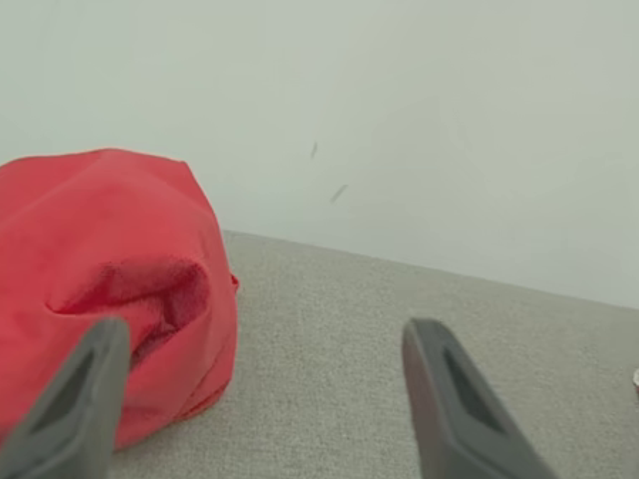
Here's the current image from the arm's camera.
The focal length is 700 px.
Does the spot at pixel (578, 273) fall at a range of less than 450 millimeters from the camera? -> no
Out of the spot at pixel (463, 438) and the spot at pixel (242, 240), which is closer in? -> the spot at pixel (463, 438)
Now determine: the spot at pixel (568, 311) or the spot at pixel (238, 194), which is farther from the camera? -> the spot at pixel (238, 194)
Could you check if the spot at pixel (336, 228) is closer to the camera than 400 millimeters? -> no
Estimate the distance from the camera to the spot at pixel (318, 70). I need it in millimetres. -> about 585 millimeters
